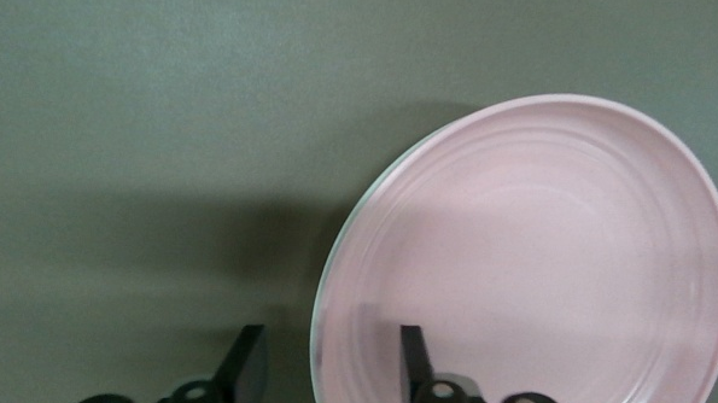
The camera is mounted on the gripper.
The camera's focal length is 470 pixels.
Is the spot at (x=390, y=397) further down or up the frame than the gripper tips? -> down
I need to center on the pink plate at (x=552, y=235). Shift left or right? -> right
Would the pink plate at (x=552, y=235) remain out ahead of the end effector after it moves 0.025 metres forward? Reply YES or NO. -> YES
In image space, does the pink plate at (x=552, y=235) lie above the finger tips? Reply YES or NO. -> YES
